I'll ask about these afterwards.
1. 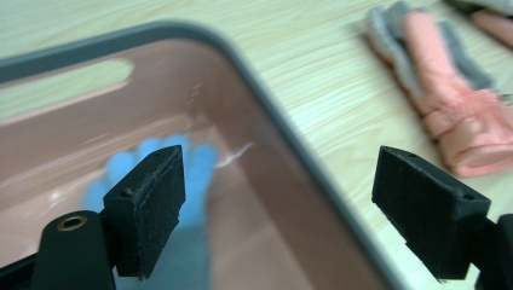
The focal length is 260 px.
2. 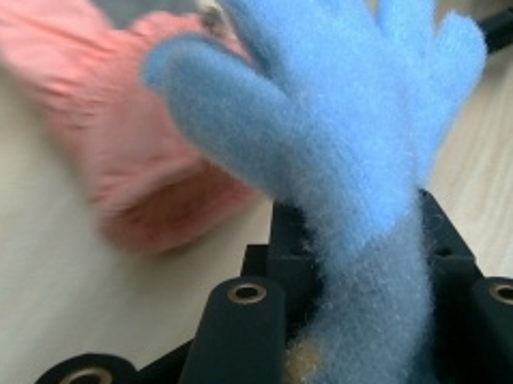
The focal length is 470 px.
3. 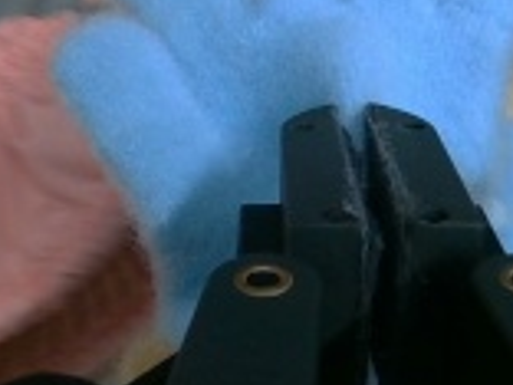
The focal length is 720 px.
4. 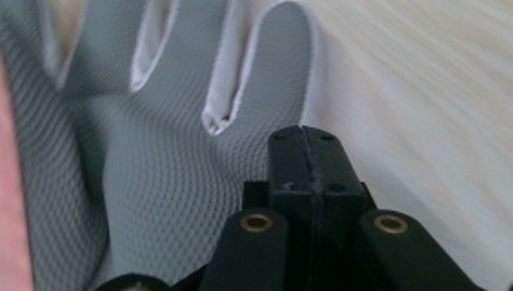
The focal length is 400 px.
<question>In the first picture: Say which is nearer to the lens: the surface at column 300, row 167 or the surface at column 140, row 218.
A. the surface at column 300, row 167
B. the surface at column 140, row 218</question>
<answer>B</answer>
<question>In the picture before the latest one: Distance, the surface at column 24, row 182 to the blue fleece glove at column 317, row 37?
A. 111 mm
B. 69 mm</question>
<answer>B</answer>
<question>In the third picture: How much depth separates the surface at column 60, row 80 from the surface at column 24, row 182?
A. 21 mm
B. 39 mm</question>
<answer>B</answer>
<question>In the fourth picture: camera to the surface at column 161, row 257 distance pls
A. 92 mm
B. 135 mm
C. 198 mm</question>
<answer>A</answer>
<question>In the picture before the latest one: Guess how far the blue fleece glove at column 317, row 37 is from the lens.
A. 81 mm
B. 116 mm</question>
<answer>B</answer>
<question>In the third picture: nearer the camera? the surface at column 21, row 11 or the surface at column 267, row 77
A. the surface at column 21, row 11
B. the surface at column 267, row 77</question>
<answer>B</answer>
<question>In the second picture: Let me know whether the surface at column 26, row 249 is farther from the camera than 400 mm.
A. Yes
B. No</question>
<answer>B</answer>
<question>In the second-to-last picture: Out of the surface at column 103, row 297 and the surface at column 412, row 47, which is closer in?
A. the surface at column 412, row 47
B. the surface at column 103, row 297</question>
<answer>A</answer>
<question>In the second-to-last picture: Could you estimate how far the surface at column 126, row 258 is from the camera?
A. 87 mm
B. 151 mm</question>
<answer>B</answer>
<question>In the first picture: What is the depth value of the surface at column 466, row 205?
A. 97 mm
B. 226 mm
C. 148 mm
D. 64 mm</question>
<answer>D</answer>
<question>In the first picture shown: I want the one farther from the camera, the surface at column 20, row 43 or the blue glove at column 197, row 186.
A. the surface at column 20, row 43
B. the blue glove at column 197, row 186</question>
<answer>A</answer>
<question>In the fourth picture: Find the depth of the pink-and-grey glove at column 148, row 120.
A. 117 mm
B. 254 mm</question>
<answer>A</answer>
